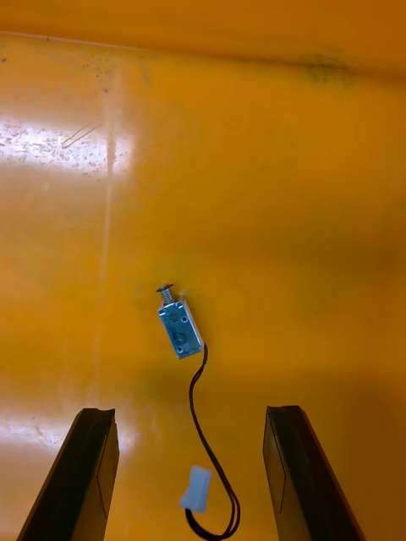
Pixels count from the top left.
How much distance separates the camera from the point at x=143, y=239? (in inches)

5.1 inches

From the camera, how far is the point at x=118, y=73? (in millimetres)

120 millimetres

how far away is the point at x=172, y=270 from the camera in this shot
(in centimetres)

13.1 centimetres

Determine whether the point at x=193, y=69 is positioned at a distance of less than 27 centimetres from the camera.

Yes

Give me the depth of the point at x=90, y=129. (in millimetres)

123 millimetres

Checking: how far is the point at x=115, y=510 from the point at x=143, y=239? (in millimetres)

124 millimetres

